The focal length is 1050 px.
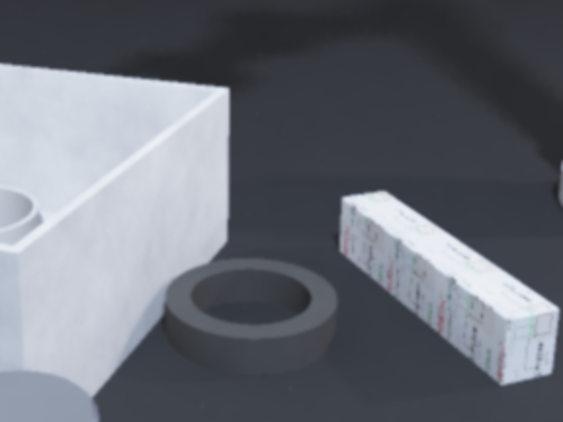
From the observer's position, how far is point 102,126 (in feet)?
2.59

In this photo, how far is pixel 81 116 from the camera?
0.79 meters

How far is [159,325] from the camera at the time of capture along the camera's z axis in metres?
0.68

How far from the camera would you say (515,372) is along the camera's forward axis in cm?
62.6

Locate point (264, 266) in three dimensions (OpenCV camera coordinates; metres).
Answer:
(-0.011, 0.037, 0.704)

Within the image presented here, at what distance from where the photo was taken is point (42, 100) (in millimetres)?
796

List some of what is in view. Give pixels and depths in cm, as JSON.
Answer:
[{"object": "box", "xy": [450, 288], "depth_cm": 65.8}]

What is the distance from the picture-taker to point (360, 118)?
43.13 inches

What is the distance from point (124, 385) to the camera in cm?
60.8

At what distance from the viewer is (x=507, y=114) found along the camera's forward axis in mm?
1122
